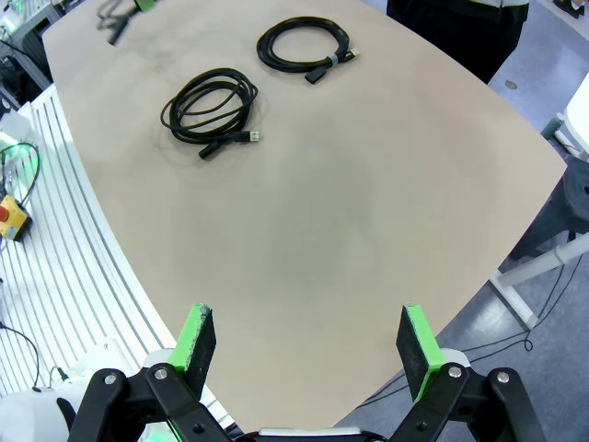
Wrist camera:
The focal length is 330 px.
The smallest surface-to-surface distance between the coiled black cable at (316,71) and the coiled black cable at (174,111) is 46 millimeters.
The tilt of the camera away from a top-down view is 21°.
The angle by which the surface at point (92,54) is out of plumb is 90°.
